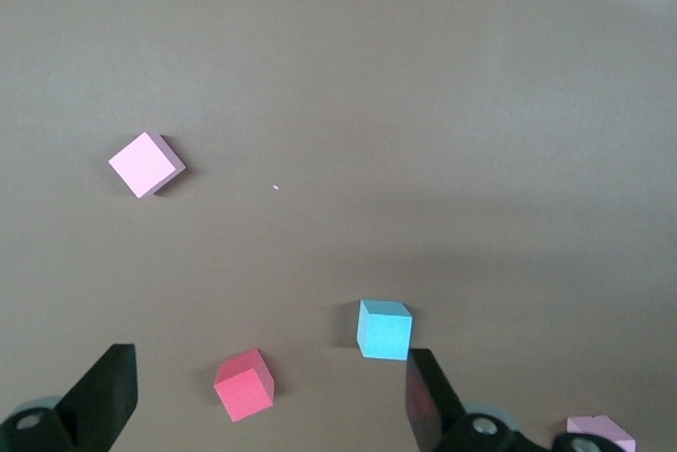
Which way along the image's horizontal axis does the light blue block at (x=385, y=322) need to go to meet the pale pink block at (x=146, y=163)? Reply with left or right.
left

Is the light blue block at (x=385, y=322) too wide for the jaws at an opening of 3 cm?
Yes

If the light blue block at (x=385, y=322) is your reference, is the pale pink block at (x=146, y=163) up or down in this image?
up

